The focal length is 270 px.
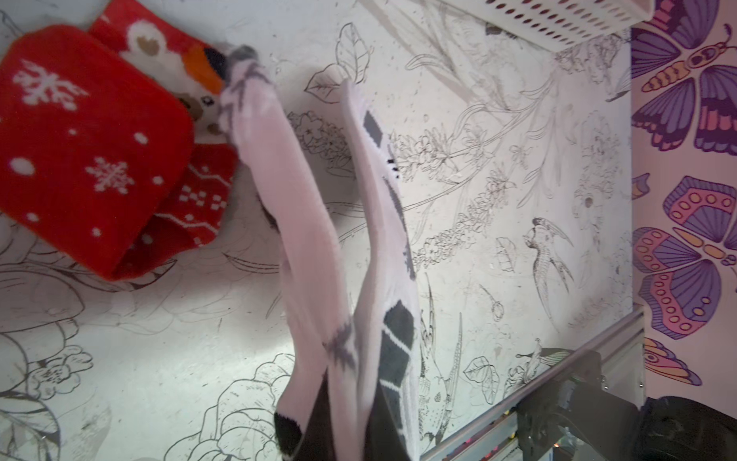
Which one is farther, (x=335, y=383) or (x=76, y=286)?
(x=76, y=286)

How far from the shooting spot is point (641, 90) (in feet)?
1.67

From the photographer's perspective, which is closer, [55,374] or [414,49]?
[55,374]

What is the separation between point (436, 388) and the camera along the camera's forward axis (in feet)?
0.86

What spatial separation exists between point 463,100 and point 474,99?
1.7 cm

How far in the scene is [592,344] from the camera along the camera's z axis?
1.433ft

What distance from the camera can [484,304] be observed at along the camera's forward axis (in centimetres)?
29.4

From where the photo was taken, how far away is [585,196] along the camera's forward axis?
0.41 meters

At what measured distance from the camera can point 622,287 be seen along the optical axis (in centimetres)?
49.4

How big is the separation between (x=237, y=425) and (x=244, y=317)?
0.211 feet

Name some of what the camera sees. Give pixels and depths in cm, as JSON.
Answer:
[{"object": "red snowflake sock", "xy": [87, 146], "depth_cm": 10.7}]

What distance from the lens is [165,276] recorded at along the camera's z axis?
0.14 metres

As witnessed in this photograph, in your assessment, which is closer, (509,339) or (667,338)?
(509,339)

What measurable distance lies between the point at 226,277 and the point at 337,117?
0.13 m

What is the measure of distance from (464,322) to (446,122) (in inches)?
7.31

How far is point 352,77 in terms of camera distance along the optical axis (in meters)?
0.20

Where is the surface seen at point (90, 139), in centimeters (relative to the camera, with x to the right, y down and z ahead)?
(-12.2, -3.7, 10.7)

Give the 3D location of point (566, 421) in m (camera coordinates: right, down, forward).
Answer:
(0.244, 0.222, 0.354)
